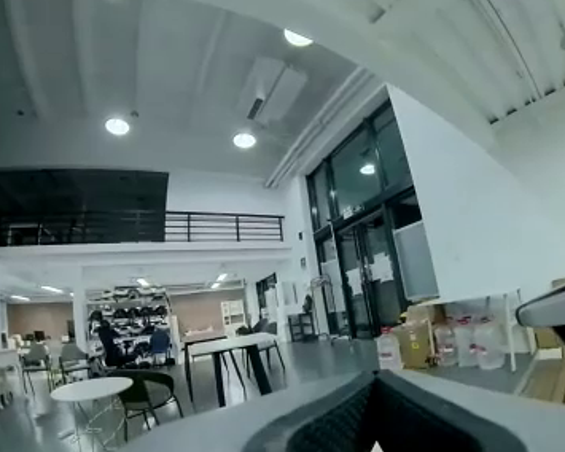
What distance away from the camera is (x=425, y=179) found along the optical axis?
118.94 inches

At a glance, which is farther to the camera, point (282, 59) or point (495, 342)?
point (282, 59)

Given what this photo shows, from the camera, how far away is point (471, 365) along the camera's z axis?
5.564ft

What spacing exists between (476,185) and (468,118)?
0.986m

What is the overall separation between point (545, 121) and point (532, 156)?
442 mm

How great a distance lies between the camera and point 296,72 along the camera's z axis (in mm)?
4566

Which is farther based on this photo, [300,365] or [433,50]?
[300,365]

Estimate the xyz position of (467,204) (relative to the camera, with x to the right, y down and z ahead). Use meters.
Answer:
(2.244, -0.332, 2.397)

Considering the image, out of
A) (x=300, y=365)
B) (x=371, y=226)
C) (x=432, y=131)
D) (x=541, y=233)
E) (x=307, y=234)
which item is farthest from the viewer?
(x=307, y=234)

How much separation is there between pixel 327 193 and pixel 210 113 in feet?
12.382

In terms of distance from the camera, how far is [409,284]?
363.1cm

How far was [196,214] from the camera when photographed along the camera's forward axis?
267.68 inches

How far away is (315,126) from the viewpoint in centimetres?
540.5

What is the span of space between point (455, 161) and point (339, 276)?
359.7cm

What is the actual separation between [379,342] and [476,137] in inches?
105.44

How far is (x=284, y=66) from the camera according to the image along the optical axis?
4.496 meters

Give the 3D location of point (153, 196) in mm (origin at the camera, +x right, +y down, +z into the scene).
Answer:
(-3600, -838, 6868)

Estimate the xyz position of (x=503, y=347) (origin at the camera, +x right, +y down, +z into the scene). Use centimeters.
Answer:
(204.7, 118.7, 146.2)

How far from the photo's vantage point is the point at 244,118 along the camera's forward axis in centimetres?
664.5

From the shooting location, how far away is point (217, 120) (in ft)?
22.069

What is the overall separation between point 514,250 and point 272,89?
5.252 meters

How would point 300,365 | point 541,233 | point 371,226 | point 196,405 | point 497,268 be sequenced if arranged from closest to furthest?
point 541,233 → point 497,268 → point 196,405 → point 300,365 → point 371,226
